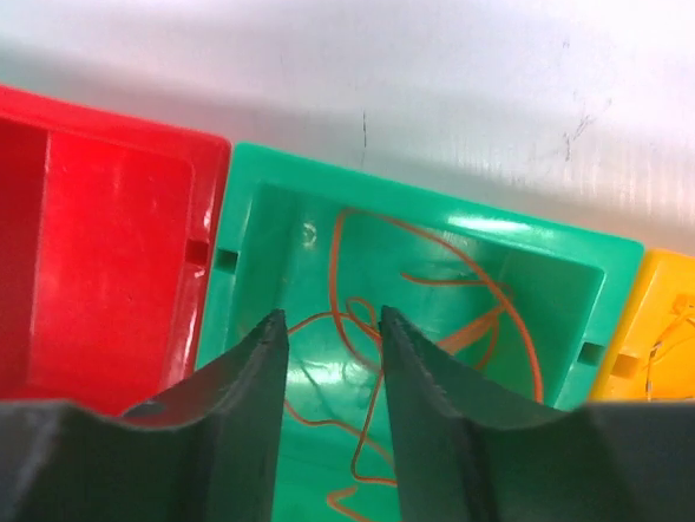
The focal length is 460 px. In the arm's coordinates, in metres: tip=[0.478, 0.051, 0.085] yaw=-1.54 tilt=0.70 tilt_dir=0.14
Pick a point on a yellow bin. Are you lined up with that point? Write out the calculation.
Yellow bin: at (662, 371)
Spot straight below the gripper: (348, 275)
Error right in the picture ≈ 0.141 m
Error up in the picture ≈ -0.040 m
Picture right, in the arm's axes = (cos(yaw), sin(yaw)) = (cos(-1.54), sin(-1.54)) = (0.031, -1.000)
Picture up, in the arm's axes = (-sin(yaw), cos(yaw)) = (1.000, 0.031)
Move = error right × picture right + error up × picture up = 0.141 × (0.031, -1.000) + (-0.040) × (1.000, 0.031) = (-0.036, -0.142) m
Goal = tip + move = (0.478, 0.051) + (-0.036, -0.142) = (0.442, -0.091) m
Length of the move = √((-0.036)² + (-0.142)²) = 0.146 m
Lined up (within 0.02 m)? 0.146 ≥ 0.02, so no
